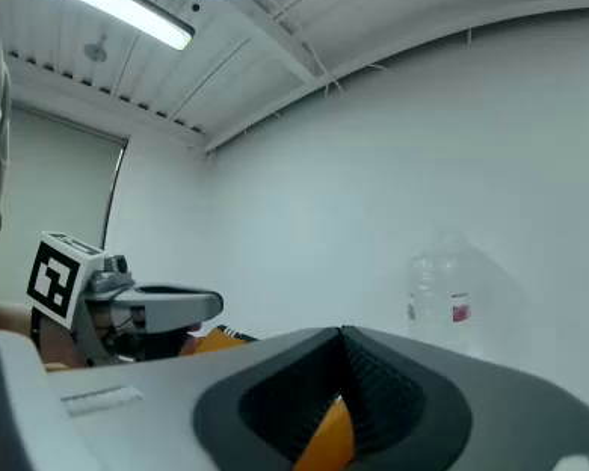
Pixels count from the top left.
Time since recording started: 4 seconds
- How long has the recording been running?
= The recording has been running for 4 seconds.
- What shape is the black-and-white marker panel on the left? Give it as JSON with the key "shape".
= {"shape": "square"}
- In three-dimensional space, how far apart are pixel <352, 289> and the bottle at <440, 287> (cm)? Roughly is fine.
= 67
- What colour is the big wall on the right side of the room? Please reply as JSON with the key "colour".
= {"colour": "white"}
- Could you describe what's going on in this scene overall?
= This is a view from a gripper inside a plain room with pale walls, a white ridged ceiling and a bright light overhead. The gripper's dark jaws show a bit of orange between them, and a clear bottle stands near the wall on the right. On the left is another gripper-like device carrying a black-and-white marker.
